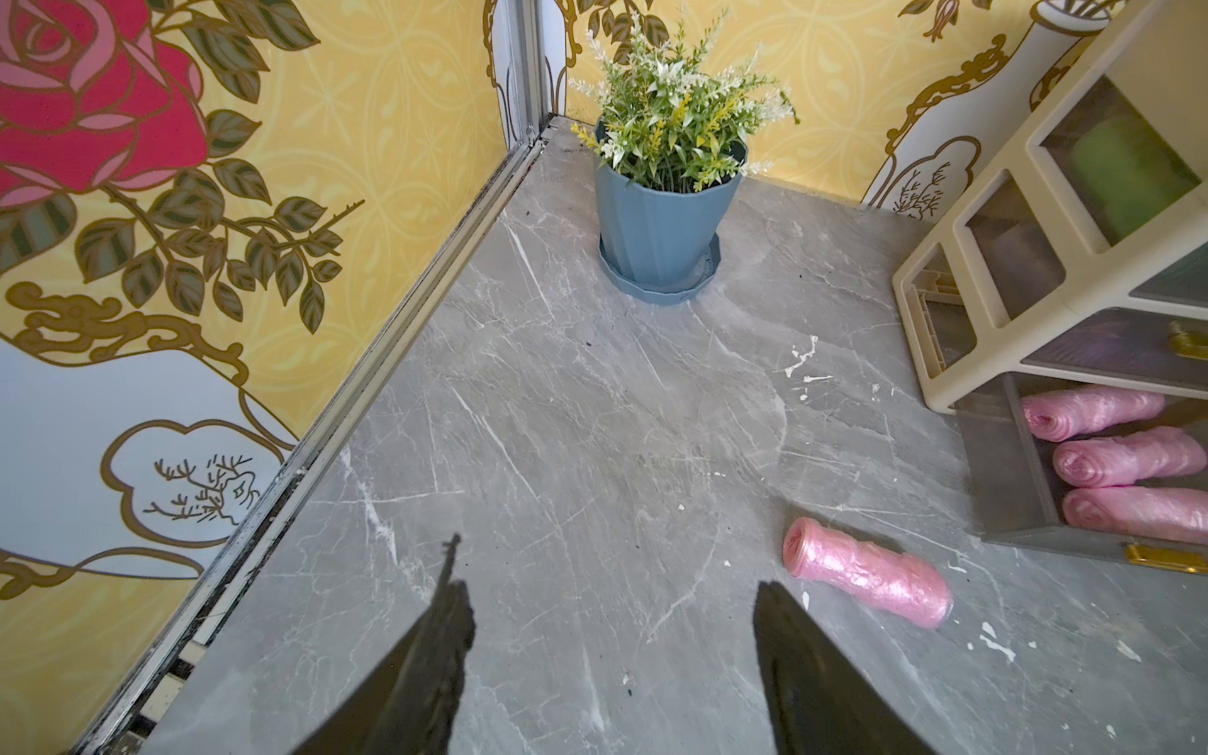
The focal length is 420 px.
From the camera's view, does putting your hand on the left side of the potted plant at column 677, row 124 and pushing move the potted plant at column 677, row 124 toward the pink roll at column 891, row 580?
Yes
In top-left-origin pixel coordinates, would checking whether the y of the pink roll at column 891, row 580 is below the y of the potted plant at column 677, row 124 numerically return true?
No
Assuming x increases rightward, does the pink roll at column 891, row 580 have a larger x-coordinate than the image's centre pixel?
Yes
